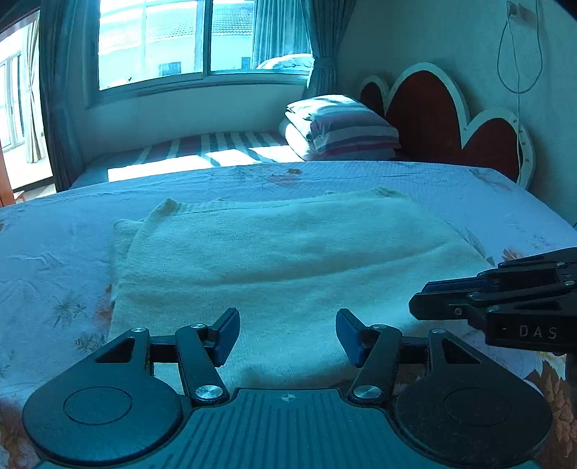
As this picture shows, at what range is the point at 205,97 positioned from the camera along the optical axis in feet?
5.318

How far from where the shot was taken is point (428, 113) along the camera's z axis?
1.233 metres

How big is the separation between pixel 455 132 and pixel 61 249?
1535mm

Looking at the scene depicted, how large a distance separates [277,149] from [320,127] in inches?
13.23

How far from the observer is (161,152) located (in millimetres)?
1503

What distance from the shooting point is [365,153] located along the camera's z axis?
52.46 inches

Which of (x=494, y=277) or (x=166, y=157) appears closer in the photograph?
(x=494, y=277)

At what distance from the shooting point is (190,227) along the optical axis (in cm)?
28.1

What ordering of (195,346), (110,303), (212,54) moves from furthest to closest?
1. (212,54)
2. (110,303)
3. (195,346)

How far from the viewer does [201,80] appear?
61.05 inches

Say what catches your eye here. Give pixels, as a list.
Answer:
- bed (54, 260)

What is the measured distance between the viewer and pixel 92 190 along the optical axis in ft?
1.361

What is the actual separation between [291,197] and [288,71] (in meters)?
1.950

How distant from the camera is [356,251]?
0.866 feet

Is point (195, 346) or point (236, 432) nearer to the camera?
point (236, 432)

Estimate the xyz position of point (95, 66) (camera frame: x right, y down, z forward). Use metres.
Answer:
(-1.402, -1.325, 1.213)

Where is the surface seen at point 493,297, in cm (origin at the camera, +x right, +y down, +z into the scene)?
(12.3, 2.8, 12.7)

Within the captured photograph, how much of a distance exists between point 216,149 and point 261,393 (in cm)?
165.8
